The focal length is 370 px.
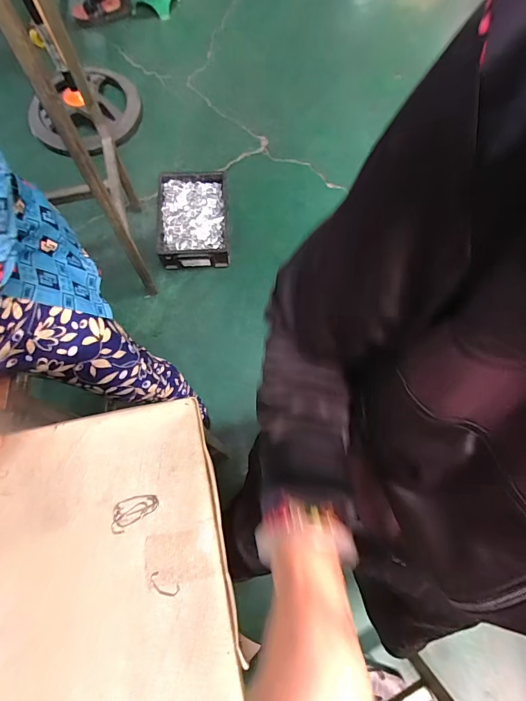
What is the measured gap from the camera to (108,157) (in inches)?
43.66

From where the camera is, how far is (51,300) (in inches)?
22.20

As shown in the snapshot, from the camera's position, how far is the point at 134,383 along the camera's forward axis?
0.725m

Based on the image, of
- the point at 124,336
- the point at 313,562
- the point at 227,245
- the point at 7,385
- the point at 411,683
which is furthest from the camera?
the point at 227,245

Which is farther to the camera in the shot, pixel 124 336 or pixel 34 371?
pixel 124 336

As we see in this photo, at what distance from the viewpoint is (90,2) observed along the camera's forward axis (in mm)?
1638

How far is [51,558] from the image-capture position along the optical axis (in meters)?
0.377

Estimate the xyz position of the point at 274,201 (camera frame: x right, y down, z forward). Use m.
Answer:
(0.046, -0.590, 1.468)

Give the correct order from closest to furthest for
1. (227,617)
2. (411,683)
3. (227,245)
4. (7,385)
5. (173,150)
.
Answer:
(227,617) → (7,385) → (411,683) → (227,245) → (173,150)

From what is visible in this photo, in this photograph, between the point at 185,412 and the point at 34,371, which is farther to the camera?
the point at 34,371

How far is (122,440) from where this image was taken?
16.32 inches

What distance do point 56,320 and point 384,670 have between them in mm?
1152

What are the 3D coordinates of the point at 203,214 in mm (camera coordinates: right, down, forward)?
(-209, -476, 1301)

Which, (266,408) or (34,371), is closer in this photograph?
(266,408)

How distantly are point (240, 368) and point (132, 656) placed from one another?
36.70 inches

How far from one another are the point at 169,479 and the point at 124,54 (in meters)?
1.931

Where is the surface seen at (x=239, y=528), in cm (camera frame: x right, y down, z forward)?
(-4.0, 29.9, 62.3)

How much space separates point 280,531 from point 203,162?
159.7 cm

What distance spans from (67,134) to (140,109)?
100.5 centimetres

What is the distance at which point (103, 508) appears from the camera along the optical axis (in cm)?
39.1

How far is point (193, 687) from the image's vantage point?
345mm

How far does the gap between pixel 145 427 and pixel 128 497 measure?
0.243ft

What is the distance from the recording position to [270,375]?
0.298 m
